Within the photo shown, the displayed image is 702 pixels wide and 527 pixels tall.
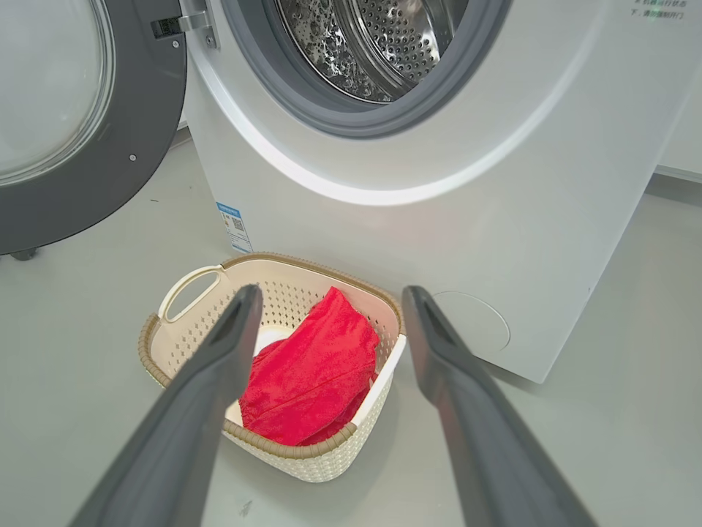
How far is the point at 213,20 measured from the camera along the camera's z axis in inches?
17.16

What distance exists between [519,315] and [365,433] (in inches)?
8.82

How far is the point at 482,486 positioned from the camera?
6.1 cm

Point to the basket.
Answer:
(194, 281)

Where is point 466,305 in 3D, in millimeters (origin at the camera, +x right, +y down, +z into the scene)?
(144, 54, 462)

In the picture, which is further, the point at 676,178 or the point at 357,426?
the point at 676,178

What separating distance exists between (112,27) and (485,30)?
1.207ft

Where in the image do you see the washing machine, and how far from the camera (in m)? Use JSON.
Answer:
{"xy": [472, 220], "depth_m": 0.390}

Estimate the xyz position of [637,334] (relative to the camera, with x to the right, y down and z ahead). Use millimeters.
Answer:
(427, 107, 557)

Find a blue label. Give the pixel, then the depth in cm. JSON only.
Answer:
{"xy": [234, 227], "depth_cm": 65.7}

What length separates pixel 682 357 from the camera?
0.521 meters

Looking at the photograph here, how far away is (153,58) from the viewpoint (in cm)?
41.2

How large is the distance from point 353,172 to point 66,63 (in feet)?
1.056

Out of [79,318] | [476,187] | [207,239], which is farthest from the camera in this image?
[207,239]

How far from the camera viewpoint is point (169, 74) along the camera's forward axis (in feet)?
1.423

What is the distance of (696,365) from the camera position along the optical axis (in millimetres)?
510

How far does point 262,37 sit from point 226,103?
0.094 metres

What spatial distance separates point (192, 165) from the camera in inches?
45.58

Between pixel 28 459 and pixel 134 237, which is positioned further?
pixel 134 237

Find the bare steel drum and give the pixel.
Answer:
[376,44]

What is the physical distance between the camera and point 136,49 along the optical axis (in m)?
0.394
